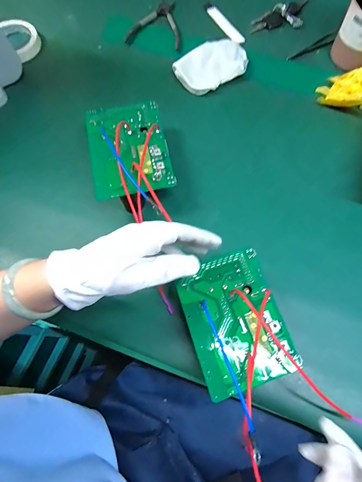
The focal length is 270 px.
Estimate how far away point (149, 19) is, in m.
0.545
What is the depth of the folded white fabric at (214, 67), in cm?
49.9
